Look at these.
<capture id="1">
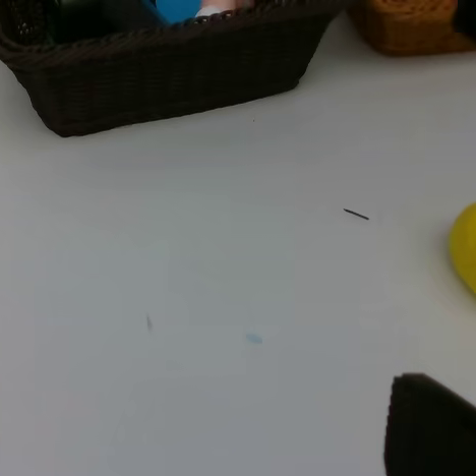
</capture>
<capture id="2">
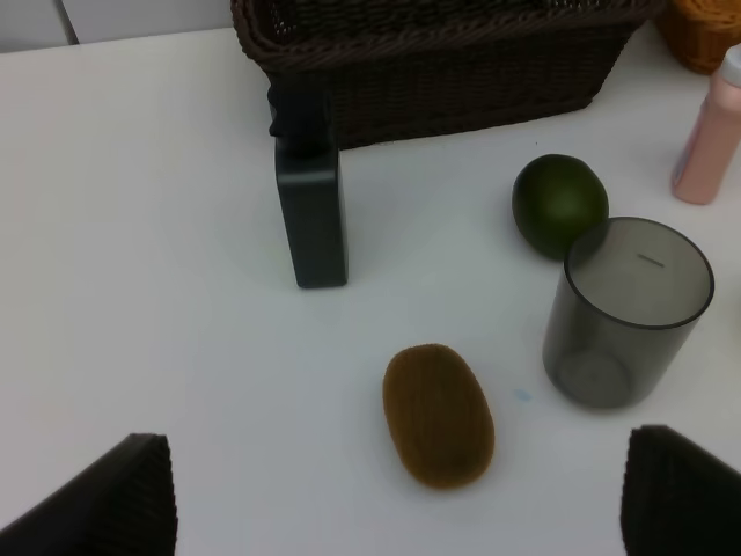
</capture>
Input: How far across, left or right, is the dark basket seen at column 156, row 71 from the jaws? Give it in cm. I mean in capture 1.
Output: left 1.2 cm
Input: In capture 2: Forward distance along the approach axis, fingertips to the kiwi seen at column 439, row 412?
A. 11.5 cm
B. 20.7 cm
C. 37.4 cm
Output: B
